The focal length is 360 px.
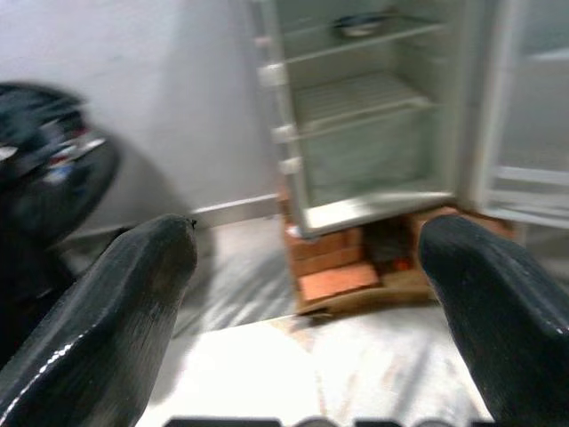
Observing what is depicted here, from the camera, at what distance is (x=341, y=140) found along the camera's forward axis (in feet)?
2.94

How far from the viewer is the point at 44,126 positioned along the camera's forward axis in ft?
3.07

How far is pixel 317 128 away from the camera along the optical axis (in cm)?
86.9

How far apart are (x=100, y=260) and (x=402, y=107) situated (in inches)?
35.83

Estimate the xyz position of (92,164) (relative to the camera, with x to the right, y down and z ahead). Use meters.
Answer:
(-0.508, -0.135, 0.947)

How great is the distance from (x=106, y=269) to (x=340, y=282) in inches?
38.33

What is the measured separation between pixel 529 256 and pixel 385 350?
92.3cm

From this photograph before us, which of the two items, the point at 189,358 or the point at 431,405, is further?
the point at 189,358

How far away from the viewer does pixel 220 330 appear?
1029 millimetres

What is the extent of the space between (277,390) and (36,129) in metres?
0.90

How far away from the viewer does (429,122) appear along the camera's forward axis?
36.06 inches

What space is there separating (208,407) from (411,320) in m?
0.56

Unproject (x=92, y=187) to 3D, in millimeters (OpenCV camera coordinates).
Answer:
(-484, -71, 907)

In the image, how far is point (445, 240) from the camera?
0.09 meters

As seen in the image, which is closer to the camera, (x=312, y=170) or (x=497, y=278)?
(x=497, y=278)

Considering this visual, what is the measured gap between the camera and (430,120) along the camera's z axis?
0.91 metres

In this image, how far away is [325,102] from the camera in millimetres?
943

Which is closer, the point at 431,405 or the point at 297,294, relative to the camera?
the point at 431,405

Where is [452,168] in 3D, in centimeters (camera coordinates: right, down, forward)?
(42.6, -11.9, 91.5)

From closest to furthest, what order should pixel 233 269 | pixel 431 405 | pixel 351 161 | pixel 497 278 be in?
pixel 497 278 < pixel 431 405 < pixel 351 161 < pixel 233 269

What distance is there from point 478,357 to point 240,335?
99.1cm

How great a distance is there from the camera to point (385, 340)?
3.039 feet

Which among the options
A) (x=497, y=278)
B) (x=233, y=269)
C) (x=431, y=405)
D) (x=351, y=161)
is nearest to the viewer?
(x=497, y=278)
